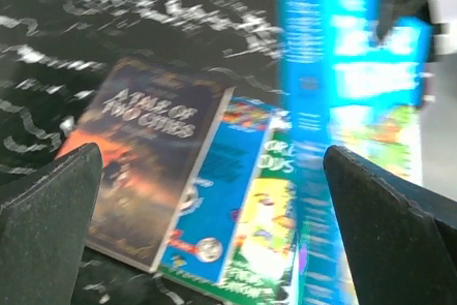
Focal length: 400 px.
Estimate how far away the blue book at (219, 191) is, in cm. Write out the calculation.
Actual span: about 19.7 cm
Endpoints: (190, 274), (252, 101)
Span in the image = sqrt((252 - 190)^2 + (274 - 101)^2) = 184 px
Distance = focal length * actual span / span in the image = 400 * 19.7 / 184 = 42.8 cm
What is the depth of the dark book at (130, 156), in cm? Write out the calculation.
Actual span: about 20.9 cm
Endpoints: (92, 247), (168, 68)
Span in the image = sqrt((168 - 92)^2 + (247 - 68)^2) = 194 px
Distance = focal length * actual span / span in the image = 400 * 20.9 / 194 = 43.1 cm
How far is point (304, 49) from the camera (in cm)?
16.6
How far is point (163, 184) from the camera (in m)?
0.405
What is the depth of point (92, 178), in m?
0.137
